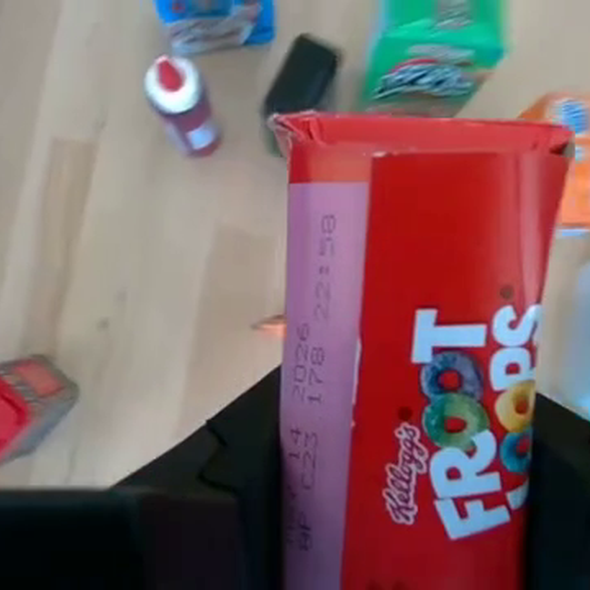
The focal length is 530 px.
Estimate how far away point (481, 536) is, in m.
0.069
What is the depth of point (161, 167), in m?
0.393
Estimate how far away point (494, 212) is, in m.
0.064
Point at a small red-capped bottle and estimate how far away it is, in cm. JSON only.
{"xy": [177, 92], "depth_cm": 29.9}
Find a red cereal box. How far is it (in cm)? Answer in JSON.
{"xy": [425, 195], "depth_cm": 6.4}
